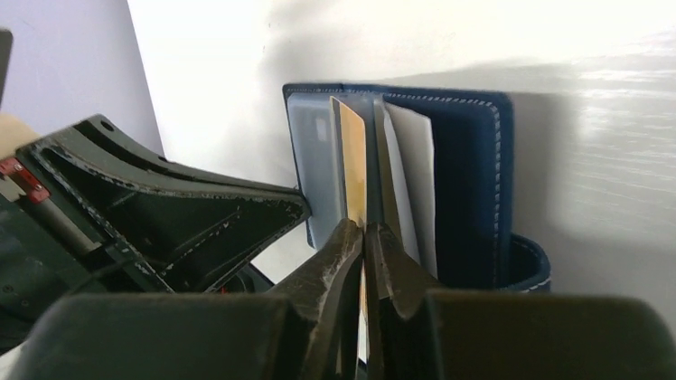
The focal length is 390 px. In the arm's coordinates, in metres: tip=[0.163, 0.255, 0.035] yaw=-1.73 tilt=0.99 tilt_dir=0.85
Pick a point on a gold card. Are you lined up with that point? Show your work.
Gold card: at (352, 156)
Where the gripper would land if lowered straight down: (422, 206)
Error right in the image ≈ -0.013 m
Error up in the image ≈ 0.025 m
Image right, in the arm's axes = (cos(yaw), sin(yaw)) = (cos(-1.73), sin(-1.73)) = (-0.159, -0.987)
Image up, in the arm's axes = (-sin(yaw), cos(yaw)) = (0.987, -0.159)
Move = error right × image right + error up × image up = -0.013 × (-0.159, -0.987) + 0.025 × (0.987, -0.159) = (0.027, 0.009) m
Goal = tip + move = (0.163, 0.255) + (0.027, 0.009) = (0.190, 0.264) m
Distance to move = √(0.027² + 0.009²) = 0.028 m
Lined up (within 0.02 m)? 0.028 ≥ 0.02, so no
